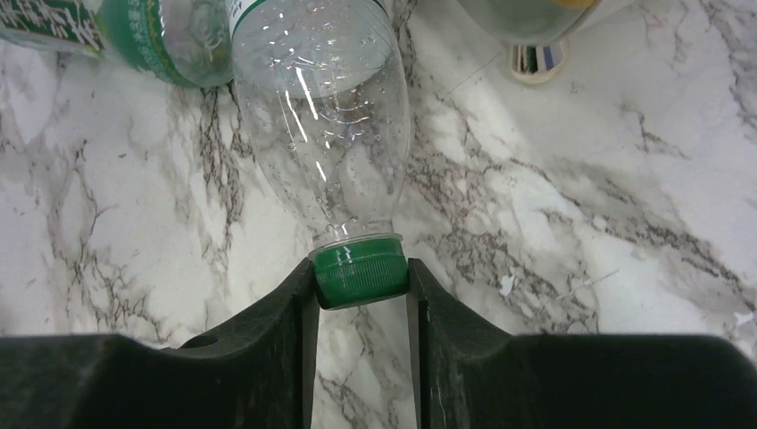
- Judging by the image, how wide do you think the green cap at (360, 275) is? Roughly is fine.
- Roughly 2 centimeters
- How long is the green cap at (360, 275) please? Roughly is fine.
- Roughly 3 centimeters
